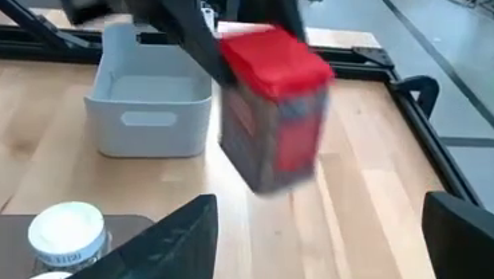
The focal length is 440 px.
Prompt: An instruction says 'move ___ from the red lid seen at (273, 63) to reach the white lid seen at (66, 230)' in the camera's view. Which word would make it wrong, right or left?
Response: Right

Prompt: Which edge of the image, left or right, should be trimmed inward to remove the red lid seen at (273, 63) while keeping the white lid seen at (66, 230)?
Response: Right

